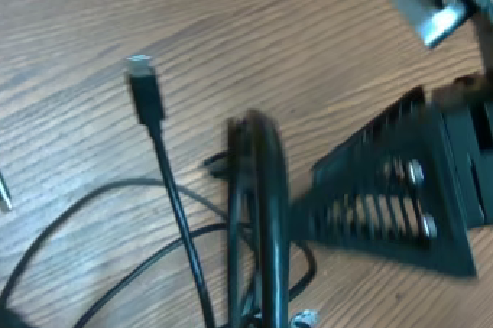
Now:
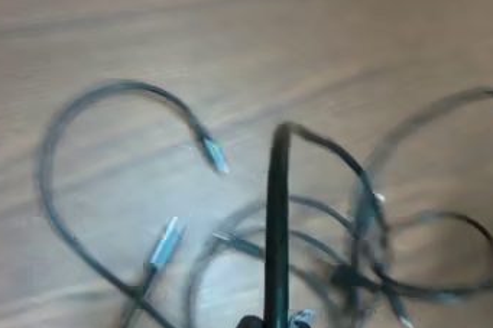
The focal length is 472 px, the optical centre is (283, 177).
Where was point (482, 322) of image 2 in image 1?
[337, 253]
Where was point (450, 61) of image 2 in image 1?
[274, 4]
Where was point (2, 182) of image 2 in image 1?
out of view
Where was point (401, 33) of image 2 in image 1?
out of view
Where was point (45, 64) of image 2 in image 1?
out of view
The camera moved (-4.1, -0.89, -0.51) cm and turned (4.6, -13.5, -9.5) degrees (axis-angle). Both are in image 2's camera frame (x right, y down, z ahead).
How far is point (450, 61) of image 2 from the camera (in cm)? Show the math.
Same point in image 1: (274, 4)
Lens distortion: small
Without the rotation = (274, 4) rotated by (-4.6, 13.5, 9.5) degrees = (411, 51)
Disparity in x = 411 − 450 = -39 px
Pixels from centre = 411 − 283 = 128 px
Depth = (focal length × move right − pixels from centre × move ahead) / disparity = (472 × (-4.1) − 128 × (-0.51)) / (-39) = (-1935.2 − (-65.28)) / (-39) = -1869.92 / (-39) = 47.9 cm
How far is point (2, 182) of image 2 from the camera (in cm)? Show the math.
Same point in image 1: out of view, so can't triangulate
Estimated depth ≈ 34.1 cm
